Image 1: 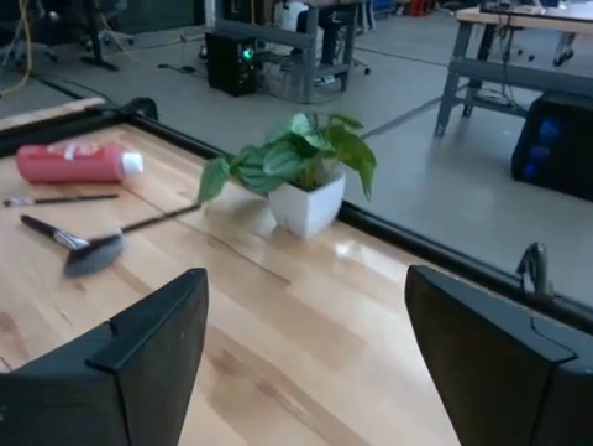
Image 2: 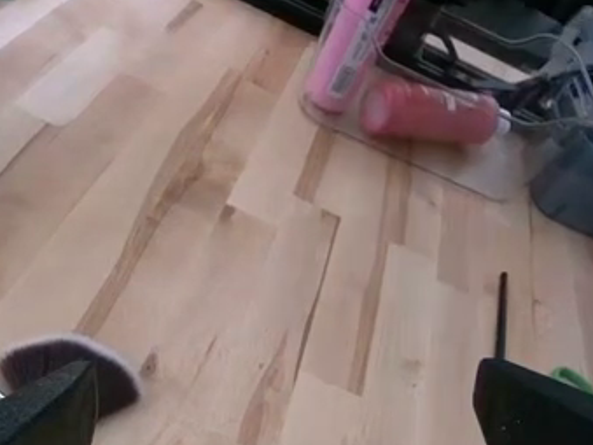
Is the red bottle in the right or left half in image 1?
left
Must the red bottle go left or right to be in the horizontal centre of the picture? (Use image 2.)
left
